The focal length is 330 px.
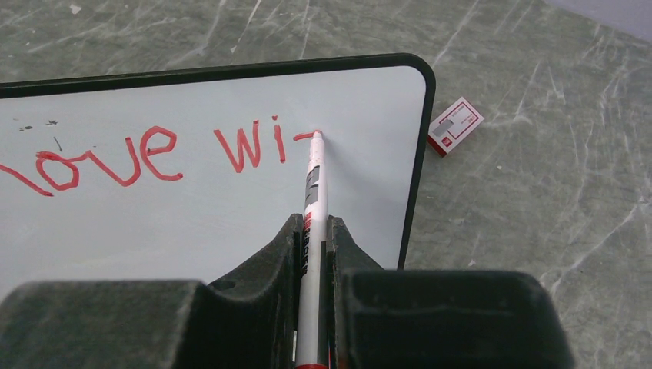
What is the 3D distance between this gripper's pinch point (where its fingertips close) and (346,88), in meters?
0.08

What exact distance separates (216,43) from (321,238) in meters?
0.34

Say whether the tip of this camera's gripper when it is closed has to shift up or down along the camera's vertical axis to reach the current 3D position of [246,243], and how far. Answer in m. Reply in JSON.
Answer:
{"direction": "down", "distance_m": 0.023}

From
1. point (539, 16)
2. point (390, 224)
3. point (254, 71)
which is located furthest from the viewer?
point (539, 16)

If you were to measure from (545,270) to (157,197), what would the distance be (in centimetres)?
37.7

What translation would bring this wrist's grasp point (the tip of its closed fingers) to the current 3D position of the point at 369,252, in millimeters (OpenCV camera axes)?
(35, 36, 116)

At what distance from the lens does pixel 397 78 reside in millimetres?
180

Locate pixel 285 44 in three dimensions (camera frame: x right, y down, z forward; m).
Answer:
(-0.054, -0.163, 0.391)

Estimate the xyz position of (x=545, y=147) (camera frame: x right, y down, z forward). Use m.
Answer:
(0.255, -0.042, 0.396)

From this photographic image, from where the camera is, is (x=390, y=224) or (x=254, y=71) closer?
(x=254, y=71)

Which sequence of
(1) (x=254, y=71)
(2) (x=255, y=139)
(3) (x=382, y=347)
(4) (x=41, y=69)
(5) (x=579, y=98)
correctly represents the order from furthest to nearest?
(5) (x=579, y=98) → (4) (x=41, y=69) → (2) (x=255, y=139) → (1) (x=254, y=71) → (3) (x=382, y=347)

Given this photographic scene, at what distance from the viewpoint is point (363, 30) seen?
410 millimetres

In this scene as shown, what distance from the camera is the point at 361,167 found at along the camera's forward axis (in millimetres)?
213

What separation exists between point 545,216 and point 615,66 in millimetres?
252

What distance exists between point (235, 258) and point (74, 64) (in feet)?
0.97

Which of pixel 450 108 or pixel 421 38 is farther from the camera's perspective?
pixel 421 38

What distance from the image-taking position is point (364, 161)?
0.21m

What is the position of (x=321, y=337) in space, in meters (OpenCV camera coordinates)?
(-0.003, 0.045, 0.096)

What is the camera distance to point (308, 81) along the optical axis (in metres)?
0.17

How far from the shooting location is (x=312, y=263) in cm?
11.8

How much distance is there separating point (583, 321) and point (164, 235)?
1.337 ft

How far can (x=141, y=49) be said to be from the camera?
367 millimetres

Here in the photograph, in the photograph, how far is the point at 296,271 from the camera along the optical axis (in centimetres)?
11.1

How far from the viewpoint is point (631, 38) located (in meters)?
0.46

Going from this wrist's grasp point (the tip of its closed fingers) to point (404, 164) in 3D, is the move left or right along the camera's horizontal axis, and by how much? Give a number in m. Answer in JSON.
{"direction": "right", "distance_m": 0.053}

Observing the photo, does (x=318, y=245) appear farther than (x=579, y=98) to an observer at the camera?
No

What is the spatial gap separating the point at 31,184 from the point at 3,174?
1.2cm
